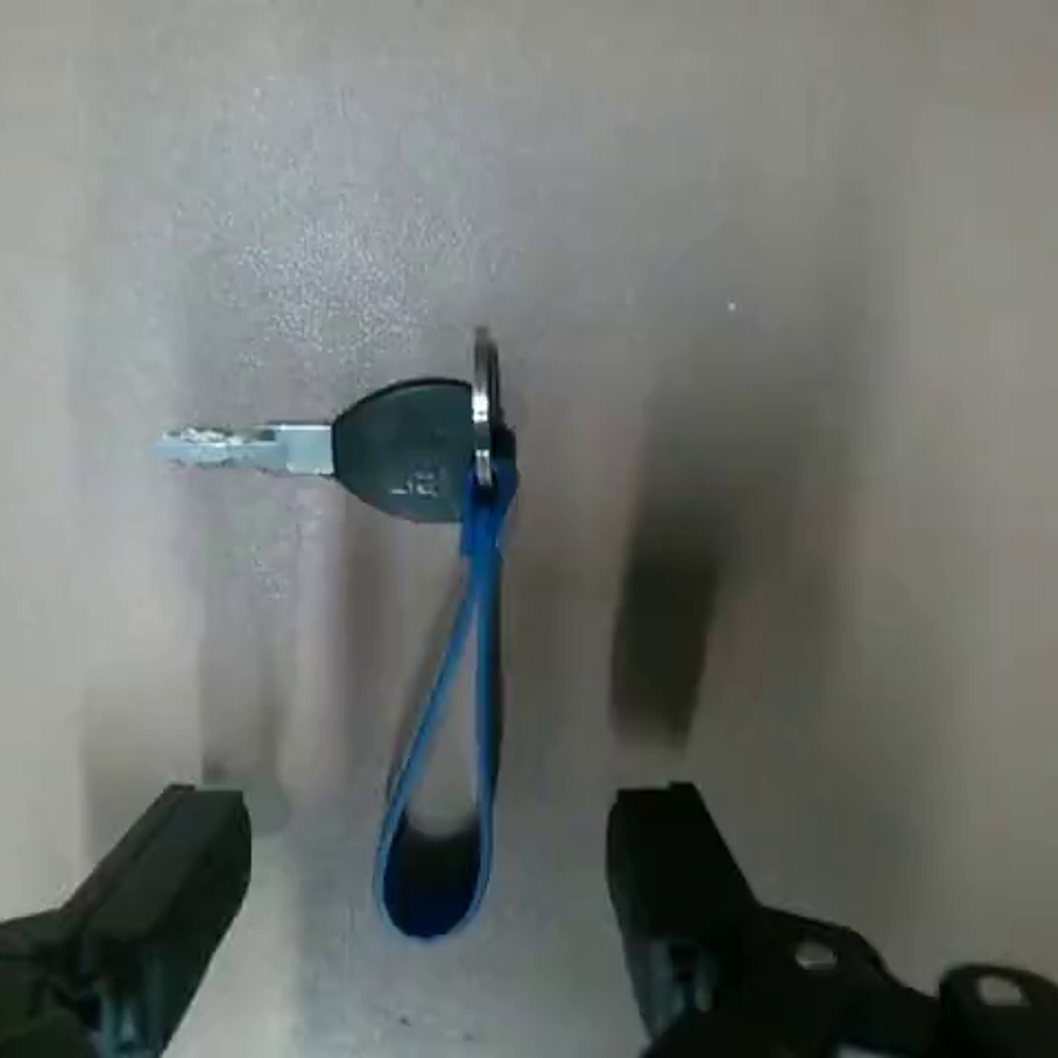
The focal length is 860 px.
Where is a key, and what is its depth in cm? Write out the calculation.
Position in the image: (400, 446)
Endpoints: (155, 450), (474, 450)
Span in the image = 474 - 155 = 319 px
Actual span ≈ 6.0 cm
Distance from the camera = focal length * actual span / span in the image = 860 * 6.0 / 319 = 16.2 cm
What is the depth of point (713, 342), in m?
0.164
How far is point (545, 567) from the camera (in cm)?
16.9
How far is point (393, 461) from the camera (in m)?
0.157
